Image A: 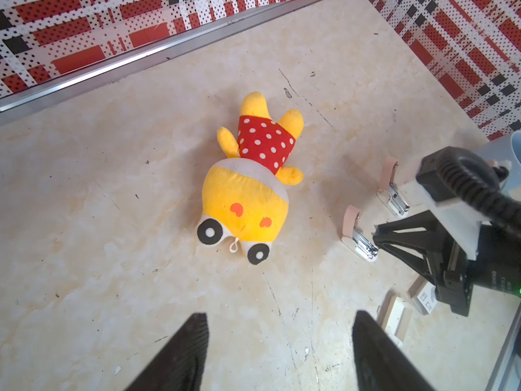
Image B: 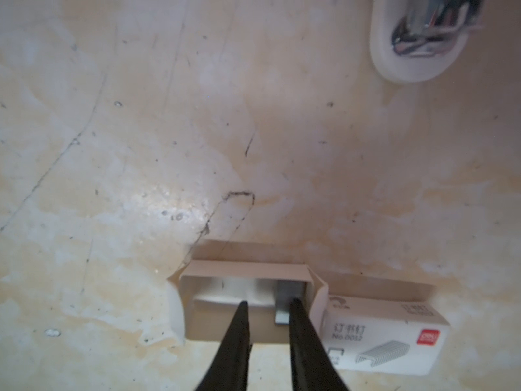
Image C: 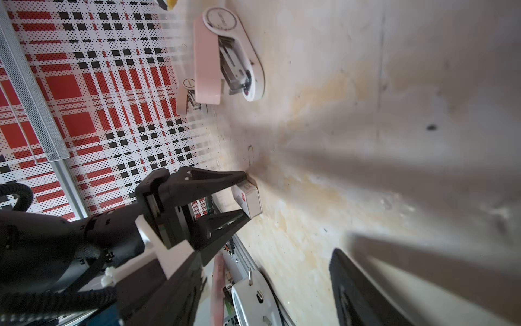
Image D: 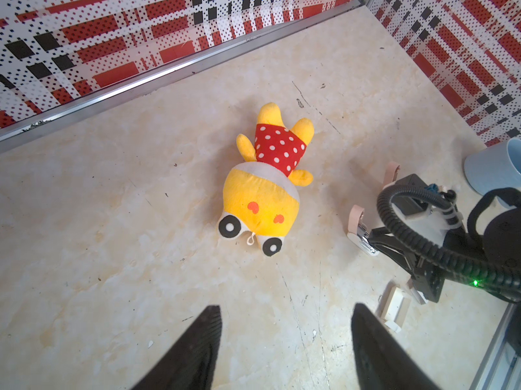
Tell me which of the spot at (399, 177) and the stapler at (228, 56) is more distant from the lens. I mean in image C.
The stapler at (228, 56).
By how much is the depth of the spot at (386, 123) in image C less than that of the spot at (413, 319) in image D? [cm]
29.0 centimeters.
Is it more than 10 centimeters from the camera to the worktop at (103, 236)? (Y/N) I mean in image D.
Y.
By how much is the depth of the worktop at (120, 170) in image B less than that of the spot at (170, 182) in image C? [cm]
8.5 centimeters.
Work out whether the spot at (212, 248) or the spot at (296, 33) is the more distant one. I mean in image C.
The spot at (212, 248).
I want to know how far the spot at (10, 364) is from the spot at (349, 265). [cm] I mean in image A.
Around 41.1 centimeters.
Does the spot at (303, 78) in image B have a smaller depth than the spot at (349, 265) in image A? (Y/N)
Y.
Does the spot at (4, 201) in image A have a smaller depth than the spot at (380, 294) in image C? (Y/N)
N.
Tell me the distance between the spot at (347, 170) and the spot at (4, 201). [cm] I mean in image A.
Around 47.7 centimeters.
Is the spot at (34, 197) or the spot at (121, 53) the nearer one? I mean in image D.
The spot at (34, 197).
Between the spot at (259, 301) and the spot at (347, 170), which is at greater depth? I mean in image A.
The spot at (347, 170).
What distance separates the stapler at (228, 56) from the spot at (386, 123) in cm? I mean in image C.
Around 10.9 centimeters.
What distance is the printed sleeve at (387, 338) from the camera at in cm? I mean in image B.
Around 9.3 centimeters.
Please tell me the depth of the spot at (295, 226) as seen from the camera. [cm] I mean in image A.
Around 37.8 centimeters.
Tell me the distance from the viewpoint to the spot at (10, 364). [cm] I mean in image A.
Around 27.6 centimeters.
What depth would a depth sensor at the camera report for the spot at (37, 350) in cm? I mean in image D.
Around 29.1 centimeters.
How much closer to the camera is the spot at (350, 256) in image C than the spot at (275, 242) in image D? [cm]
21.9 centimeters.
